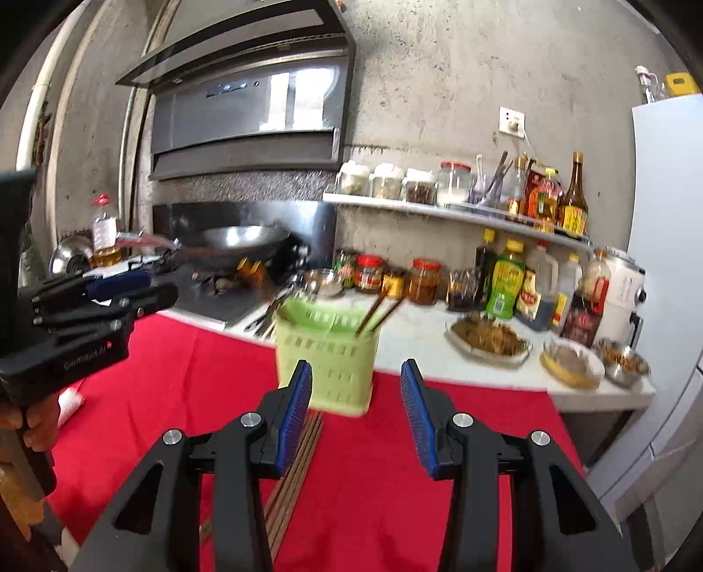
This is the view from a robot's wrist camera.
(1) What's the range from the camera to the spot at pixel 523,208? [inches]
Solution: around 24.5 inches
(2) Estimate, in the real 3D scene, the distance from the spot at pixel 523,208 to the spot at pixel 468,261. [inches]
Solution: around 9.7 inches
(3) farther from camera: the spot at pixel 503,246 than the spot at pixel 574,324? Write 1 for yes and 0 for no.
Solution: 1
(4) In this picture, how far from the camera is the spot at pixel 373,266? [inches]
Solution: around 31.6 inches
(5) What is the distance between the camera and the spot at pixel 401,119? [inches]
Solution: around 26.9 inches
